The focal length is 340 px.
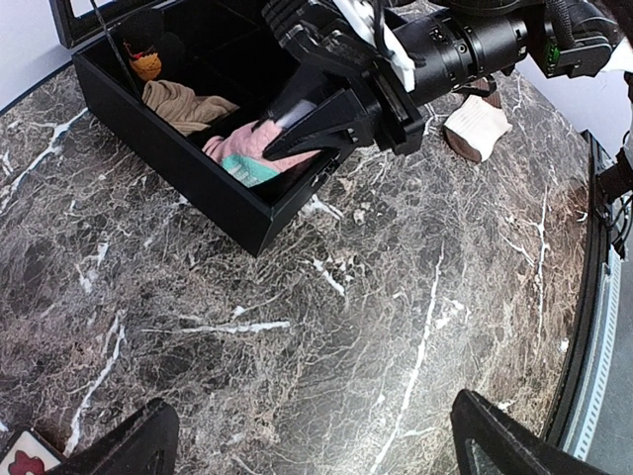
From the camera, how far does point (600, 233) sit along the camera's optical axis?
0.462 meters

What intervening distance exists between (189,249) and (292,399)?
145 mm

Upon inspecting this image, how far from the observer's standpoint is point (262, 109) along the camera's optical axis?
0.912 feet

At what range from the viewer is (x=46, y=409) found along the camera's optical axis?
0.184m

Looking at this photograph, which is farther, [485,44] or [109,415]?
[109,415]

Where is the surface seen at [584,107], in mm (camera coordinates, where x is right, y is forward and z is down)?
(679, 601, -324)

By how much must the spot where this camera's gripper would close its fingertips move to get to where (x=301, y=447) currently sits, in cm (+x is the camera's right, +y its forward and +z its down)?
(-0.8, 13.7, 10.8)

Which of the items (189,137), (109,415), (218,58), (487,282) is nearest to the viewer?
(109,415)

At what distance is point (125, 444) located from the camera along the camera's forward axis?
64mm

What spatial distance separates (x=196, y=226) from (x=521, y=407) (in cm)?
38.3

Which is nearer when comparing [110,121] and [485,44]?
[485,44]

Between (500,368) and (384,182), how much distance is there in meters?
0.236

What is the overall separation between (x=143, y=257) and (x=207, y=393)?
0.118 metres

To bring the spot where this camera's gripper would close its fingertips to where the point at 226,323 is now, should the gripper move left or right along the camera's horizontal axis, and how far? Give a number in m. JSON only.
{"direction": "left", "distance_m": 0.066}

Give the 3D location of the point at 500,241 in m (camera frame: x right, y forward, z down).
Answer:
(0.233, 0.367, 0.004)

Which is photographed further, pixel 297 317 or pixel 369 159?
pixel 369 159

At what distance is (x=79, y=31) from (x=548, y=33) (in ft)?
1.212

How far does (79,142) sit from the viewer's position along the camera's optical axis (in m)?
0.271

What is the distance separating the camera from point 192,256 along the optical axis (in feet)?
0.869

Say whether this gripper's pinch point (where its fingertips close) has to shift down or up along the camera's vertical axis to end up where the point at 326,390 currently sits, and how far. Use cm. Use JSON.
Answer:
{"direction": "down", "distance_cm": 6.7}

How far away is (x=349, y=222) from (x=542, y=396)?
1.017 ft

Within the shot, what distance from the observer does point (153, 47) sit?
0.777 ft

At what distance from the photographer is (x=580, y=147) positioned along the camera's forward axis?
559 mm

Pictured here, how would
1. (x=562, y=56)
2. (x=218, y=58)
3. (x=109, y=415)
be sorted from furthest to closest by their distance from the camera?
(x=218, y=58), (x=109, y=415), (x=562, y=56)

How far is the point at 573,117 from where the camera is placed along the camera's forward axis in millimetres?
637

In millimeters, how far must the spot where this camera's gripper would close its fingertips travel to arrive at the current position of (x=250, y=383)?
164

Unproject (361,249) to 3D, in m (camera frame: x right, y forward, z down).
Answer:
(0.049, 0.309, 0.010)
